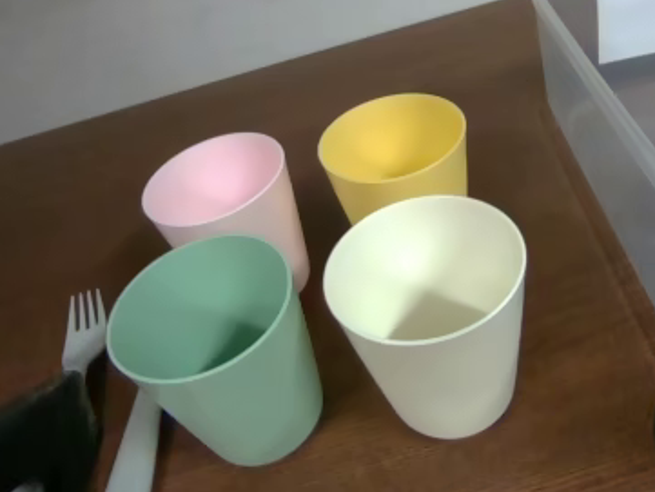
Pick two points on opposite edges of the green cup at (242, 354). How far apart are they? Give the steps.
True span ~ 10.3 cm
Opposite edges: (152, 264), (313, 425)
Apparent span = sqrt((313 - 152)**2 + (425 - 264)**2) = 228 px
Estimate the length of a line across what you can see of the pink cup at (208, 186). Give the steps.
True span ~ 8.0 cm
Opposite edges: (159, 169), (298, 218)
Apparent span = sqrt((298 - 159)**2 + (218 - 169)**2) = 147 px
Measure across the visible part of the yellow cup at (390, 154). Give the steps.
True span ~ 7.3 cm
Opposite edges: (327, 170), (465, 136)
Apparent span = sqrt((465 - 327)**2 + (170 - 136)**2) = 142 px
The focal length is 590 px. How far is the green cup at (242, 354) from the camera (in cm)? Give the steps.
Distance = focal length * true span / apparent span = 590 * 10.3 / 228 = 26.7 cm
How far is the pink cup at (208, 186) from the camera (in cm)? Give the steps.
Distance = focal length * true span / apparent span = 590 * 8.0 / 147 = 32.1 cm
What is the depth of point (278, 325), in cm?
22.6
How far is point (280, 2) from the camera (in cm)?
57.4
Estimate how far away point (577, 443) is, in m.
0.242
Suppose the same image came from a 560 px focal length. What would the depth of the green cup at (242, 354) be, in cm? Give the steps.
Distance = focal length * true span / apparent span = 560 * 10.3 / 228 = 25.3 cm
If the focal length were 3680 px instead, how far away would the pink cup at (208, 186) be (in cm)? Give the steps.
Distance = focal length * true span / apparent span = 3680 * 8.0 / 147 = 200.3 cm
